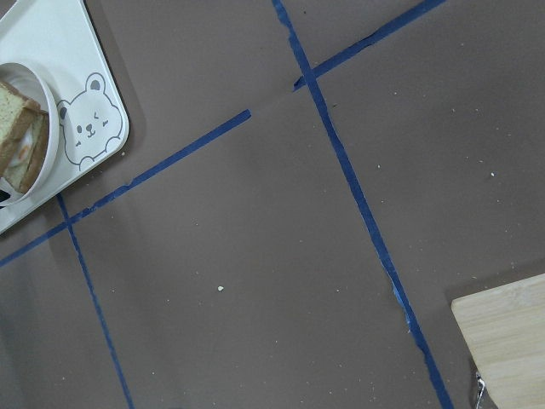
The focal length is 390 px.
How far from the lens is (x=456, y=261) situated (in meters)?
0.338

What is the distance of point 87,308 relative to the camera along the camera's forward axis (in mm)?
552

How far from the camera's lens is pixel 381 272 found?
1.206 ft

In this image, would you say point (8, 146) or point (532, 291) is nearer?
point (532, 291)

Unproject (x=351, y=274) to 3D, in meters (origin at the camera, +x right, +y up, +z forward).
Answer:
(0.075, -0.069, 0.381)

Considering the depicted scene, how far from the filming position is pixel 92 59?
1.662 ft

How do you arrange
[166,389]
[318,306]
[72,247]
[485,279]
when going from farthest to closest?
[72,247]
[166,389]
[318,306]
[485,279]

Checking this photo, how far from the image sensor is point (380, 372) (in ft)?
1.232

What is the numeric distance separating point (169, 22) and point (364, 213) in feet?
1.013

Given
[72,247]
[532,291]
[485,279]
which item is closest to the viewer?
[532,291]

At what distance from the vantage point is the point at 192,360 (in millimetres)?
476

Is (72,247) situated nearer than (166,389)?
No

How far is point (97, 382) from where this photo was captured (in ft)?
1.820

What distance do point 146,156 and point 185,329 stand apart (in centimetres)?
21.6

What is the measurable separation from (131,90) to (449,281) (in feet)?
1.354

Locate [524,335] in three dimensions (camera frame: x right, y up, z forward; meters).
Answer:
(0.197, -0.104, 0.307)

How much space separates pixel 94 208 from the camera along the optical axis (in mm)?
529

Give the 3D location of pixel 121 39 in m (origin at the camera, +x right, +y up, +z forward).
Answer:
(-0.188, 0.202, 0.485)

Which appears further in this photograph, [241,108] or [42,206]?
[42,206]

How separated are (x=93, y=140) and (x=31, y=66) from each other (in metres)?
0.134

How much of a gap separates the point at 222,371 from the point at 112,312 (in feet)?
0.590

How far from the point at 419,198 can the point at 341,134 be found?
0.305ft

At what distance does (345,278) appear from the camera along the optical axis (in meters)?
0.384
